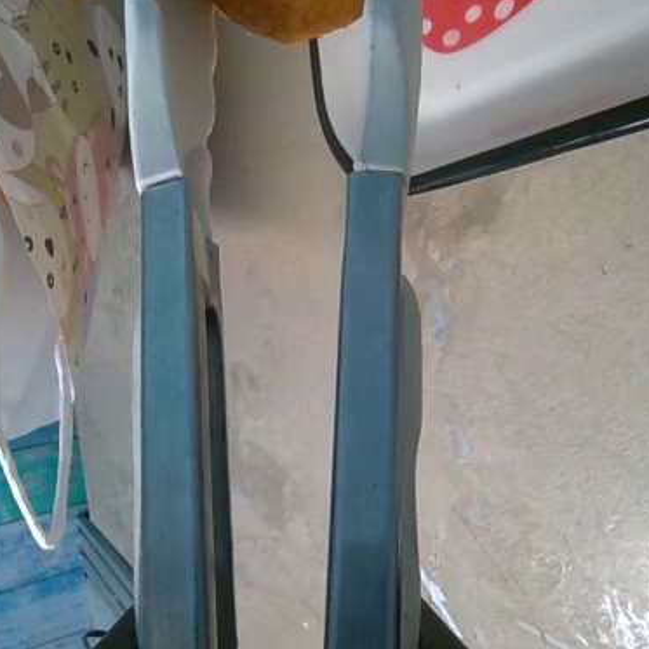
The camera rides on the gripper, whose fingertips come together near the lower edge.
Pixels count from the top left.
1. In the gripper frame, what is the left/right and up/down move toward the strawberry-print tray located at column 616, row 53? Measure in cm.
It's 7.6cm to the right and 7.1cm up in the gripper's frame.
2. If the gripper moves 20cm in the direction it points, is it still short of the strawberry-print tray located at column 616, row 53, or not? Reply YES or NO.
NO
